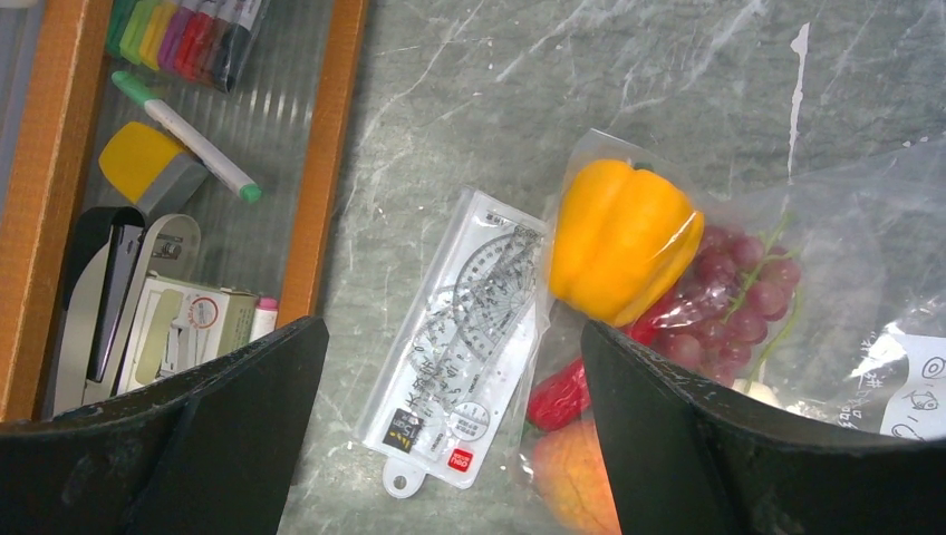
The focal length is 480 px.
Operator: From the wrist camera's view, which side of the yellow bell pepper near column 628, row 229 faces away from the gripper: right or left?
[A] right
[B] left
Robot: [A]
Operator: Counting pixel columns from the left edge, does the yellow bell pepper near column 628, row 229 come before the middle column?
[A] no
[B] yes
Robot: [A]
